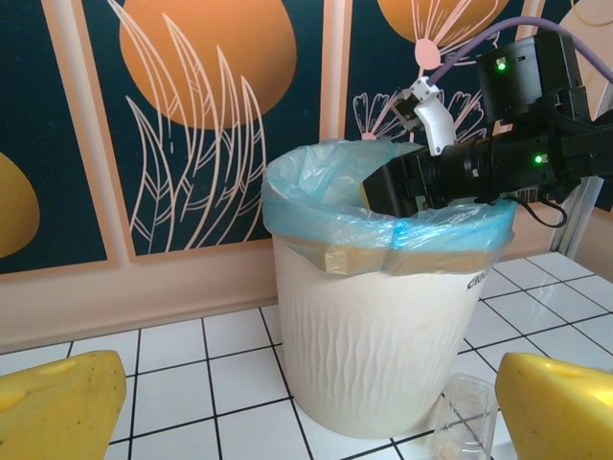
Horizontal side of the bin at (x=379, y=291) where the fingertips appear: left
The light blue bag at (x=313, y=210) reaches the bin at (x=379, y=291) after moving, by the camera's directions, 5.9 centimeters right, 7.2 centimeters down and 1.6 centimeters forward.
